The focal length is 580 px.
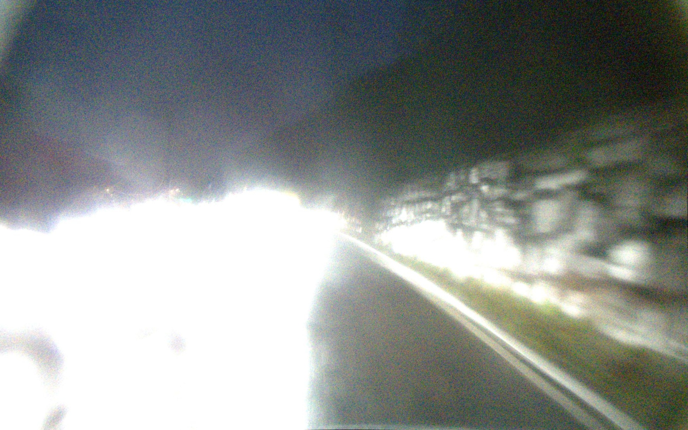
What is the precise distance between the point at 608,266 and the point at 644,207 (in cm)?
91

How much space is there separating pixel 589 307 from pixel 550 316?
59 centimetres

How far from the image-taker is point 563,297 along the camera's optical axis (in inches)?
304

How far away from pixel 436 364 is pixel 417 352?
0.45 metres

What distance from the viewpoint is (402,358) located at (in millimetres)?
6017

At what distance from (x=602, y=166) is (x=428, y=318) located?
10.1ft

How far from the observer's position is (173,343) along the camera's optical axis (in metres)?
6.72

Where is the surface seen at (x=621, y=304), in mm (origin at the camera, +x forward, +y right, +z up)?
(6256, 2943, -956)

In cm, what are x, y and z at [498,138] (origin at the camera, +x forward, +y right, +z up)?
(2328, 600, 280)

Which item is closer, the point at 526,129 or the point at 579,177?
the point at 579,177

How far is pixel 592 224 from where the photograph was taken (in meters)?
7.23

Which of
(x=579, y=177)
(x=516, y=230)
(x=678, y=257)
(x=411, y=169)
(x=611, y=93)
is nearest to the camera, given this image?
(x=678, y=257)

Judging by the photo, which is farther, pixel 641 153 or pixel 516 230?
pixel 516 230

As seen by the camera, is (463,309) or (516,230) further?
(516,230)

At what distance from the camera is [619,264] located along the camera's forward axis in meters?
6.66

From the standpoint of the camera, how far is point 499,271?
10.8 m

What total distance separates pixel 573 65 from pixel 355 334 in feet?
36.0

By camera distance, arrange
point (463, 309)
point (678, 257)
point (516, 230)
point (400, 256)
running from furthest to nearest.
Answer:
point (400, 256), point (516, 230), point (463, 309), point (678, 257)

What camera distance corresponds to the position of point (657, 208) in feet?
20.1

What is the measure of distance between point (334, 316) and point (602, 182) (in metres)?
4.04

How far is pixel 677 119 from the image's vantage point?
5827 millimetres

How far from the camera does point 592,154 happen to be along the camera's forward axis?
7.63 meters

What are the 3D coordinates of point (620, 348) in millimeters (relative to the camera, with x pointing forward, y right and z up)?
(5807, 2718, -1307)
